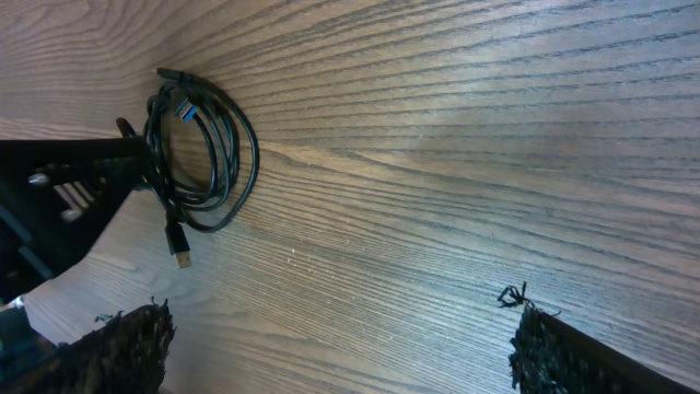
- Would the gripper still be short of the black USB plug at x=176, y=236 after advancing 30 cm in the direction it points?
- No.
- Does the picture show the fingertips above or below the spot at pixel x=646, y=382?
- Above.
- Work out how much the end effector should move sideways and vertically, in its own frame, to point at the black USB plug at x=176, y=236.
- Left by 14.4 cm and down by 8.3 cm.
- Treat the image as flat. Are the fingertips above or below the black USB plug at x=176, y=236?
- Below.
